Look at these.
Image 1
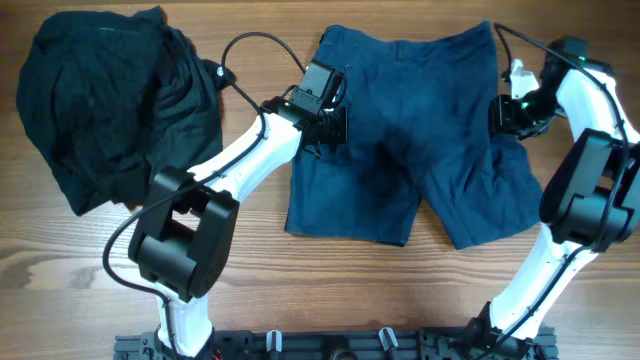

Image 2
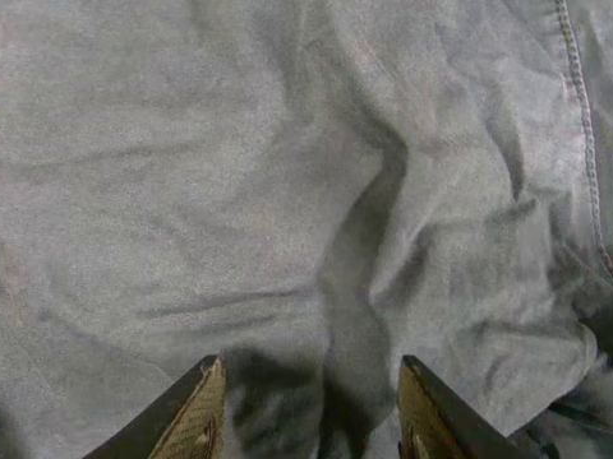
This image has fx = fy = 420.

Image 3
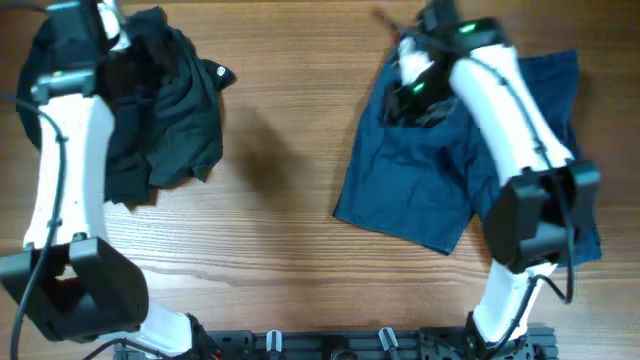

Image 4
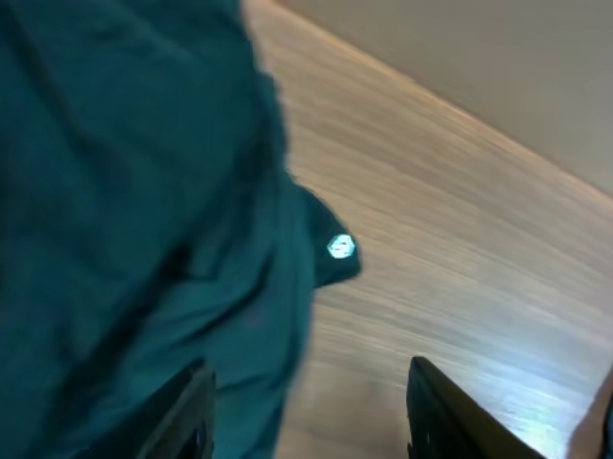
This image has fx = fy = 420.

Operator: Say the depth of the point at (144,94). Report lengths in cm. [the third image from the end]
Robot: 13.1
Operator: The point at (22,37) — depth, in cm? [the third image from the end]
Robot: 12.7
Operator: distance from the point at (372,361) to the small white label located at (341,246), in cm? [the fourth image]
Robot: 9.9
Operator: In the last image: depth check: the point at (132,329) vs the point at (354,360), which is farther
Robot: point at (354,360)
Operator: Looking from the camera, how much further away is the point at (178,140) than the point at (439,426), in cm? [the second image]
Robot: 6.5
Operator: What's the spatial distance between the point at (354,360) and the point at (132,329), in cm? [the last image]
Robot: 18.2
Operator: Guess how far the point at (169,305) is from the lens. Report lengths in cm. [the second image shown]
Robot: 12.7
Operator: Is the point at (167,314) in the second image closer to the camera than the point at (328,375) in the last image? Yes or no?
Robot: yes
